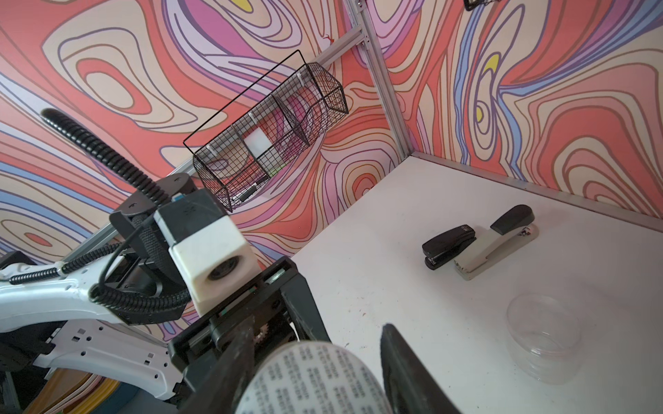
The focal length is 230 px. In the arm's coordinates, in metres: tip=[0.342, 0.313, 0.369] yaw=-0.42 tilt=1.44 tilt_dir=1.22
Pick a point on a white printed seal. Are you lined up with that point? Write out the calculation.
White printed seal: pixel (315, 380)
Where the gripper would land if lowered straight down: below the image
Offset right in the image ≈ 0.001 m
Offset up in the image ≈ -0.016 m (measured in the arm's xy plane; from this camera angle, the point appears above the landing spot)
Image right, in the arm's axes = (cos(yaw), sin(yaw)) = (cos(-0.42), sin(-0.42)) = (0.913, -0.408)
Image up, in the arm's axes = (-sin(yaw), cos(yaw)) = (0.408, 0.913)
Move = offset right · image right + offset up · image up = 0.001 · (0.913, -0.408) + (-0.016) · (0.408, 0.913) = (-0.006, -0.015) m
Goal = tip + move = (0.342, 0.313) + (-0.006, -0.015) = (0.336, 0.298) m
Length of the move = √((-0.006)² + (-0.015)²) = 0.016 m
Lined up (within 0.02 m)? 0.016 < 0.02, so yes
